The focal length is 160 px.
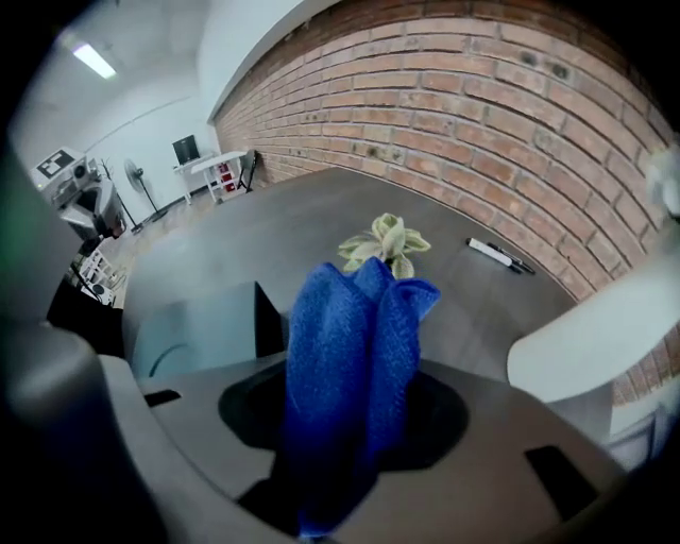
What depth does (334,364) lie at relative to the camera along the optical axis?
0.067 metres

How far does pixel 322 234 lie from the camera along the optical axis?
29.5cm

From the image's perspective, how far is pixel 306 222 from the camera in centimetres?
32.3

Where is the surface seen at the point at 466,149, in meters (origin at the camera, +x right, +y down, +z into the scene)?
(0.307, -0.304, 0.278)

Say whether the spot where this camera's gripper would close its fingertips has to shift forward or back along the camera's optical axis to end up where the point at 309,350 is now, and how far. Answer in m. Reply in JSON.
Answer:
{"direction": "back", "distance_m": 0.036}

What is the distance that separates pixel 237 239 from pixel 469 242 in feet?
1.563

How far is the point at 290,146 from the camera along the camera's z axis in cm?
77.7

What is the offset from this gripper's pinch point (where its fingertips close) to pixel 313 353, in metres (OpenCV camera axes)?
(-0.007, -0.015, -0.037)

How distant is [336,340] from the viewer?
71mm

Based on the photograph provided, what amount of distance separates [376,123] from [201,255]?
2.007 feet

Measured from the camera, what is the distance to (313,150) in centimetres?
67.1

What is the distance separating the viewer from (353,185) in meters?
0.467

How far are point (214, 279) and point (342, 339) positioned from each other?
260 mm

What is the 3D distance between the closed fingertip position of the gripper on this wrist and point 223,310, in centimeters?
9.4

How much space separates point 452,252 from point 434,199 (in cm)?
24.5

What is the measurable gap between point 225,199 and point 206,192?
2.462 m

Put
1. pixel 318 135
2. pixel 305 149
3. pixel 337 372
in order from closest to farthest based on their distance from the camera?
pixel 337 372 → pixel 318 135 → pixel 305 149

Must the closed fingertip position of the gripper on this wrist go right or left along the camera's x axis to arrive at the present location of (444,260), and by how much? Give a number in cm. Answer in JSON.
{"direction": "right", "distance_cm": 18.4}

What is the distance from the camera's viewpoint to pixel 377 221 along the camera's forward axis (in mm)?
192

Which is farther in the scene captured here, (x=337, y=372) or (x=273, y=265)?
(x=273, y=265)

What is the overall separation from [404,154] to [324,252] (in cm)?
41.9

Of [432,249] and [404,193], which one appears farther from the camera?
[404,193]

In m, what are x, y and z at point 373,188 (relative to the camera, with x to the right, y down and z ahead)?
(0.093, -0.256, 0.455)

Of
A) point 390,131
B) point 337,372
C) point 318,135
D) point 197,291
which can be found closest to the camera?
point 337,372

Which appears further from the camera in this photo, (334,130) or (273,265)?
(334,130)

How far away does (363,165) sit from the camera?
53.3 centimetres

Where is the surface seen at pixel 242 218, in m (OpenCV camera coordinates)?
(-0.246, -0.131, 0.344)
